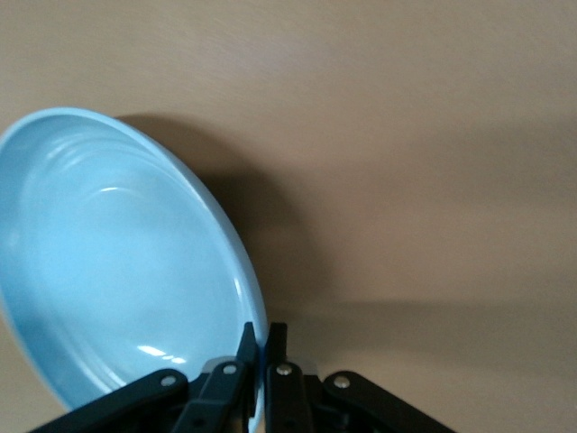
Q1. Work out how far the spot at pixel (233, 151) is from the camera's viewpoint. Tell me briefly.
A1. Roughly 166 millimeters.

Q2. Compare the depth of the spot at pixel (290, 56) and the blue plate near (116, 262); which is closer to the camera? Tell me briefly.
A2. The spot at pixel (290, 56) is in front.

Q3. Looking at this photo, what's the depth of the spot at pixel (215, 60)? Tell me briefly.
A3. Around 155 millimeters.

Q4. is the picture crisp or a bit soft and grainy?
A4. a bit soft and grainy

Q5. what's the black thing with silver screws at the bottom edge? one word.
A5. gripper

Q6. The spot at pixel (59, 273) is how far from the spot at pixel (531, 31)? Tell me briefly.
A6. Estimated: 256 millimeters.

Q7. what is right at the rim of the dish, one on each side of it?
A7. the black gripper fingers

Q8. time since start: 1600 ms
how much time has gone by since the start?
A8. 1600 ms

